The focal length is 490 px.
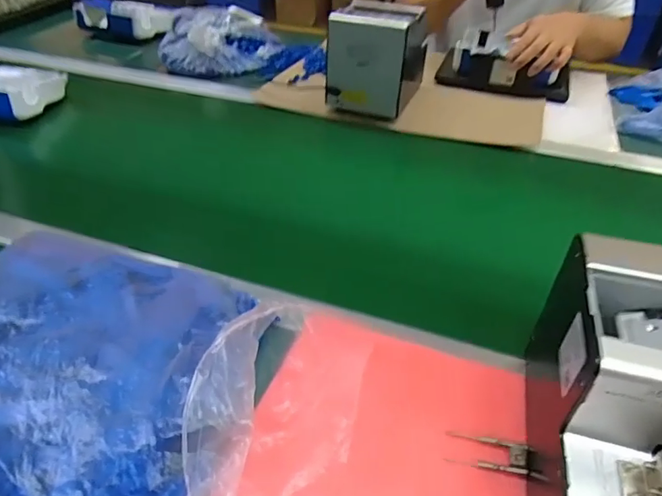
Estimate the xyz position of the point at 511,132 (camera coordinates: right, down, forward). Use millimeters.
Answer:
(281, -180, 772)

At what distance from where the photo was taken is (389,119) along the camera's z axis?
2.642 ft

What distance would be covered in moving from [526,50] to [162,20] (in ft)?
2.55

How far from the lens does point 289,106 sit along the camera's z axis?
0.85 m

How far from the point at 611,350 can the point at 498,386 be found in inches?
5.96

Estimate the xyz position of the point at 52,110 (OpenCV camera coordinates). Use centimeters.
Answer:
(-48.0, -23.8, 84.9)

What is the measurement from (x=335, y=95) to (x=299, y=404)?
1.821 feet

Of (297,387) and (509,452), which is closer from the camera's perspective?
(509,452)

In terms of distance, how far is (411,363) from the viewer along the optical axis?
409 mm

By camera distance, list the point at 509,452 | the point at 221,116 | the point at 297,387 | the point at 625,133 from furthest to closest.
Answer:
1. the point at 221,116
2. the point at 625,133
3. the point at 297,387
4. the point at 509,452

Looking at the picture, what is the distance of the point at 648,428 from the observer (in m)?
0.29

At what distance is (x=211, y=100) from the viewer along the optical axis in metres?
0.89

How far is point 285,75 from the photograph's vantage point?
3.071 ft

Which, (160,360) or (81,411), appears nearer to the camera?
(81,411)

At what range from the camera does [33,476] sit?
1.010 ft

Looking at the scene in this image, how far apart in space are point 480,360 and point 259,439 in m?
0.20

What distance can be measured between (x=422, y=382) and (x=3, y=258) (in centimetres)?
40.3

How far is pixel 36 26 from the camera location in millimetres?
1206

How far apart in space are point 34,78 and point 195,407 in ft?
2.39

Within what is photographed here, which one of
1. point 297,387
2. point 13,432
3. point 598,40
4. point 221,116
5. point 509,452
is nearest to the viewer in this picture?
point 13,432

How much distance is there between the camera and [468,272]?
0.81 meters

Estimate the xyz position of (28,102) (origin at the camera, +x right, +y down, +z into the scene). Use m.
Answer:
(-0.466, -0.223, 0.756)

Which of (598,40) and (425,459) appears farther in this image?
(598,40)
